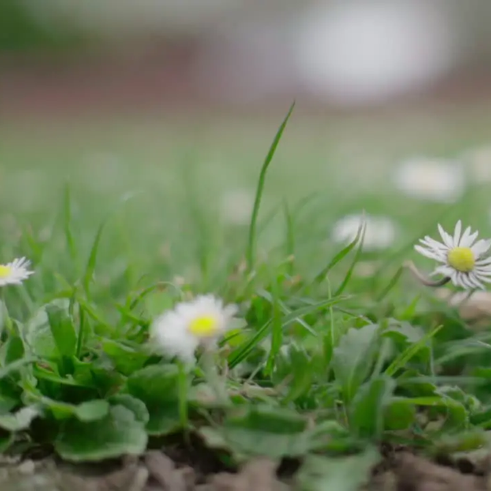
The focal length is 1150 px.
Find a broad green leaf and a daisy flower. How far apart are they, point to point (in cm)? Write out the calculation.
Broad green leaf: pixel (261, 434), depth ≈ 27.2 cm
Daisy flower: pixel (191, 326), depth ≈ 27.1 cm
Gap in the image plane ≈ 3.0 cm
Depth gap = 27.2 - 27.1 = 0.1 cm
Total distance = √(gap in the image plane² + depth gap²) = √(3.0² + 0.1²) = 3.0 cm
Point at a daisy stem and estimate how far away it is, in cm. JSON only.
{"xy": [183, 399], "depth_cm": 26.9}
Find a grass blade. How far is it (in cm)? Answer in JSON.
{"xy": [259, 189], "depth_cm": 30.8}
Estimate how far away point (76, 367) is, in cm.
28.5
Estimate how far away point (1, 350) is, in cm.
28.6
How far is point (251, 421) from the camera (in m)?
0.272
